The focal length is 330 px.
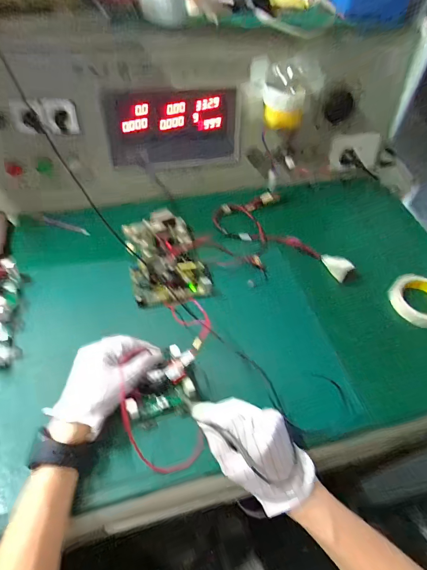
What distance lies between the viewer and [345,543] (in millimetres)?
363

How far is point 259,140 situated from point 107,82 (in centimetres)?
31.1

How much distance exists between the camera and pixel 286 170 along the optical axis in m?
0.73

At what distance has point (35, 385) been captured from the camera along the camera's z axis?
0.45 metres

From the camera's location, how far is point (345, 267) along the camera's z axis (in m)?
0.59

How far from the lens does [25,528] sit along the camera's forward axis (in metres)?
0.32

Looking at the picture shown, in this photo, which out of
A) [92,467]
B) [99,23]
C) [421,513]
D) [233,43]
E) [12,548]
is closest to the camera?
[12,548]

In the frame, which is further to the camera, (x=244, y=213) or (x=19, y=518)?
(x=244, y=213)

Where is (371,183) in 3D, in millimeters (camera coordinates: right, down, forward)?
(367, -234, 777)

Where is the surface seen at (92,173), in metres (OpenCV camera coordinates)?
(-0.234, -0.215, 0.646)

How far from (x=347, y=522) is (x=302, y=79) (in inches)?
27.23

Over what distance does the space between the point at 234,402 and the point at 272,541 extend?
0.37m

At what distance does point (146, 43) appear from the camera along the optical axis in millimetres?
567

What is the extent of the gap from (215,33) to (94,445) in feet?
2.23

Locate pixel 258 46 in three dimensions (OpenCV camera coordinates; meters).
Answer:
(0.082, -0.432, 0.606)

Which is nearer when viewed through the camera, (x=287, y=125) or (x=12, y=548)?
(x=12, y=548)

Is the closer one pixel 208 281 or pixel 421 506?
pixel 208 281

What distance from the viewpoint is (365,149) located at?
2.590 feet

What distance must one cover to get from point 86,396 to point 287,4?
77.0 centimetres

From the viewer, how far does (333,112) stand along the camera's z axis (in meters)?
0.73

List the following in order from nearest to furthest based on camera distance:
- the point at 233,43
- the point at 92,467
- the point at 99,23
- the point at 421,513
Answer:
1. the point at 92,467
2. the point at 99,23
3. the point at 233,43
4. the point at 421,513

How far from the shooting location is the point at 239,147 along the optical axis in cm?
69.9

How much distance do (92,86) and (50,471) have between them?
22.92 inches
